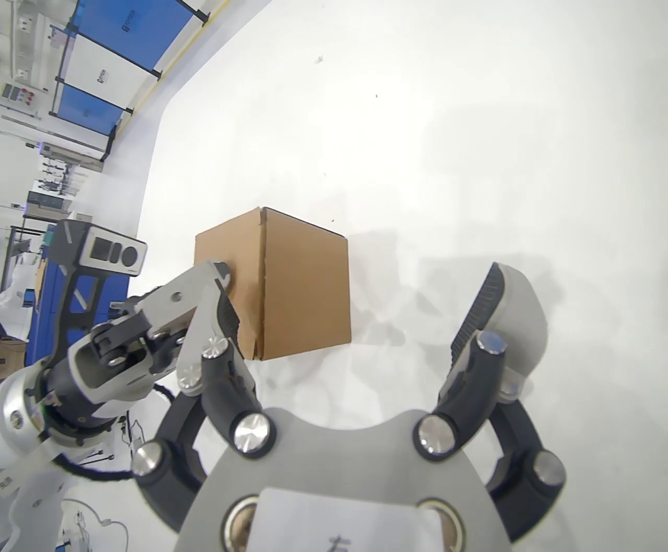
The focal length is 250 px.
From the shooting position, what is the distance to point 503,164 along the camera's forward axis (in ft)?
0.480

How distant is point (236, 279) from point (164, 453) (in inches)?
3.77

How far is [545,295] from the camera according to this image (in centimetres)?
12.5

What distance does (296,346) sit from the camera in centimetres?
14.8

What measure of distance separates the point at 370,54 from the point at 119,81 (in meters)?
5.289

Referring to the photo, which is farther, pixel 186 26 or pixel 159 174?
pixel 186 26

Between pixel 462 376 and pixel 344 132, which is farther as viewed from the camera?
pixel 344 132

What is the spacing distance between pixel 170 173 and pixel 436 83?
1.638 feet

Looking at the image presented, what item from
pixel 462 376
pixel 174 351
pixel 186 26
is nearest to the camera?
pixel 462 376

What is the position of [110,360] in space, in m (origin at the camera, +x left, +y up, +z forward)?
(0.123, -0.053, 0.126)

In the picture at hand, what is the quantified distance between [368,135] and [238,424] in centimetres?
21.3

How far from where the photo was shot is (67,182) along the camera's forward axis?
3.893 metres

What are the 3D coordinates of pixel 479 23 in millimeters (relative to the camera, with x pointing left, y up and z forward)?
(-98, 168, 168)

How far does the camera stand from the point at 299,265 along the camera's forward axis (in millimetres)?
160

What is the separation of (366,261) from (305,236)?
2.00 inches

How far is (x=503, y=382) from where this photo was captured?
0.249ft

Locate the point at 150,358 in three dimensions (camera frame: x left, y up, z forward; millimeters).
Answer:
(116, -59, 147)

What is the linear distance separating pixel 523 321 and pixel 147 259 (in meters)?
0.575

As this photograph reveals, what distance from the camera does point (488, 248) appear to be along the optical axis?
5.66 inches

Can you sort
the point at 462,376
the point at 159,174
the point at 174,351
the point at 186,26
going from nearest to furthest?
1. the point at 462,376
2. the point at 174,351
3. the point at 159,174
4. the point at 186,26

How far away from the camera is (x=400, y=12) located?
211 millimetres

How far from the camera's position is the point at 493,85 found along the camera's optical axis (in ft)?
0.514

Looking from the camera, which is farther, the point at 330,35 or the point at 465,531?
the point at 330,35
